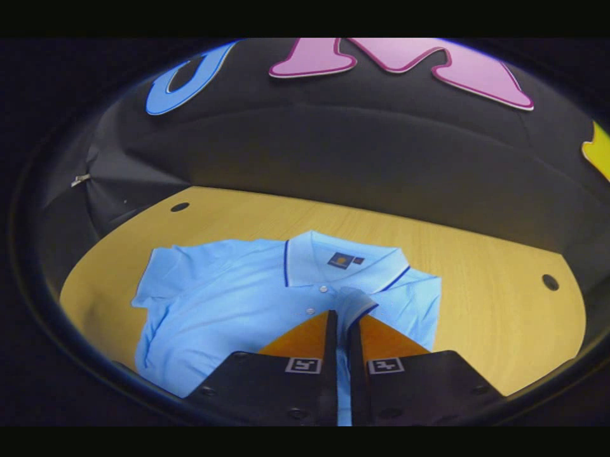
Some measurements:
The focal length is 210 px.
Prompt: What's the distance from my viewpoint to the spot at pixel (417, 364)? (Unit: m) Digits only.
Response: 0.053

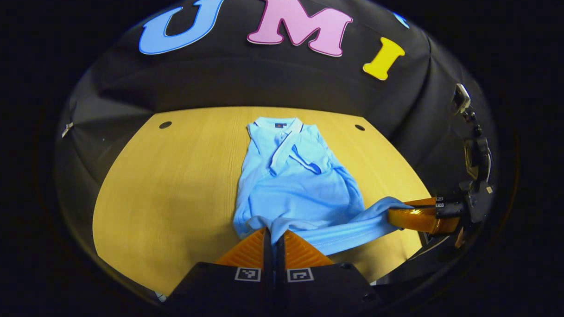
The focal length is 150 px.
Prompt: What's the distance from my viewpoint to the spot at pixel (275, 129)? (Unit: m) Digits only.
Response: 0.488

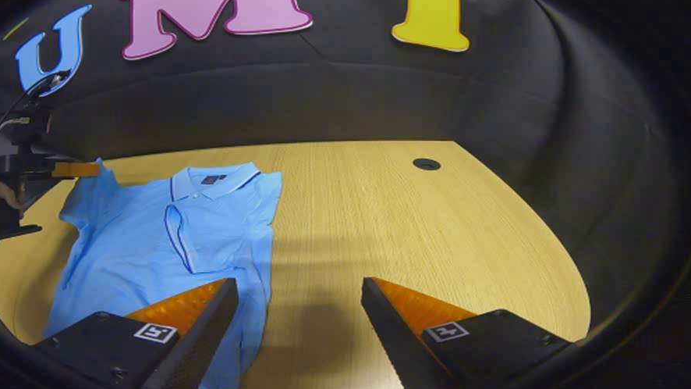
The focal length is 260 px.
Prompt: What's the distance from my viewpoint to the spot at pixel (452, 281)? (Unit: m) Digits only.
Response: 0.273

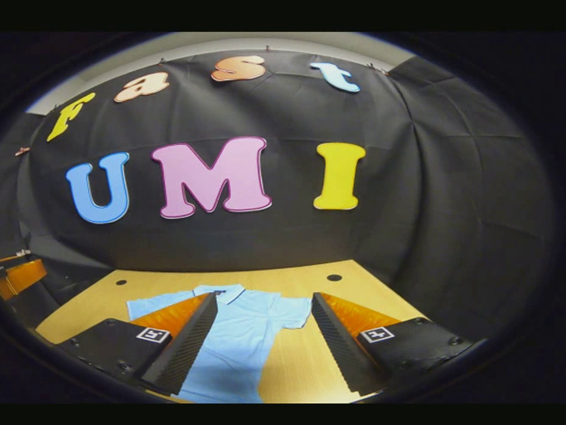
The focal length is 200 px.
Prompt: What's the distance from my viewpoint to the spot at pixel (349, 254)? (Unit: m) Digits only.
Response: 0.806

